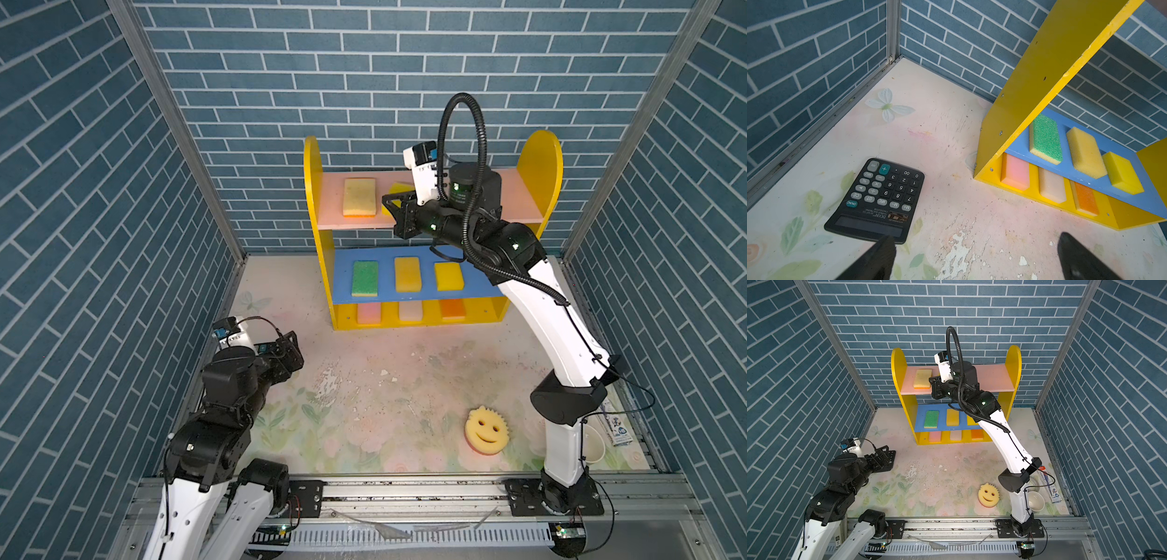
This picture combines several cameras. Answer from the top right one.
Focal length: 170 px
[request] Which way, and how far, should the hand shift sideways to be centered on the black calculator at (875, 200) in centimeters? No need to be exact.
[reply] Roughly 18 cm left.
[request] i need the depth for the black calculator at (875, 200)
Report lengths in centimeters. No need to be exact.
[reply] Looks like 31 cm.
